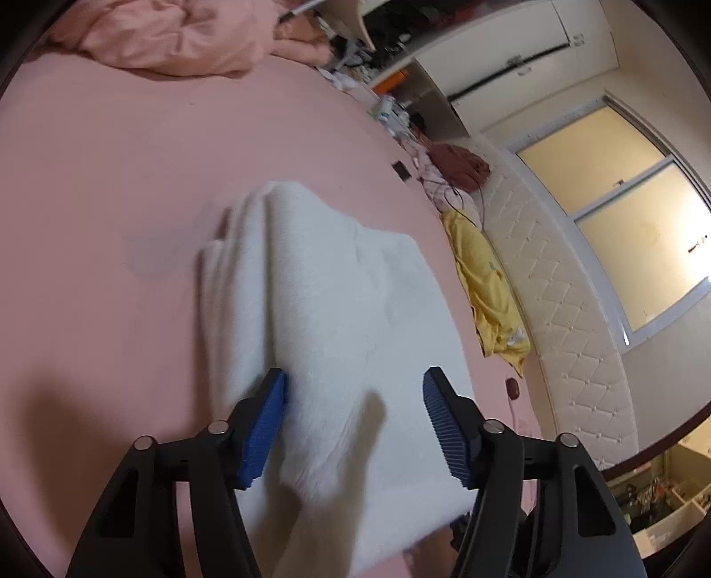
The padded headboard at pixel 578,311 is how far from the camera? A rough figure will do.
About 32 inches.

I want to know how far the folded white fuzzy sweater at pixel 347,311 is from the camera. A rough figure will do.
About 6 inches.

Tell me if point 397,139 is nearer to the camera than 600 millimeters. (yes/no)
No.

